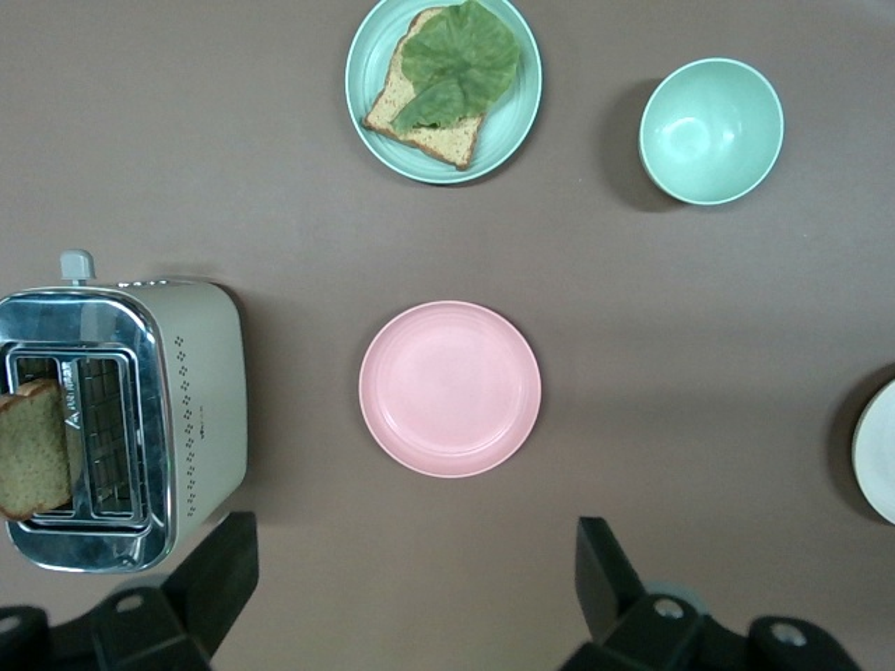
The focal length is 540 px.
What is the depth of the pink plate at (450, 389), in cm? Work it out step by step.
Actual size ≈ 20.3 cm
Edges: (358, 389), (541, 389)
Size in the image = 541 − 358 = 183 px
Distance = focal length × actual size / size in the image = 540 × 20.3 / 183 = 59.9 cm
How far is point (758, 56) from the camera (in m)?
0.551
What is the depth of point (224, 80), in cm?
57.5
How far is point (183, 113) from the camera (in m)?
0.582
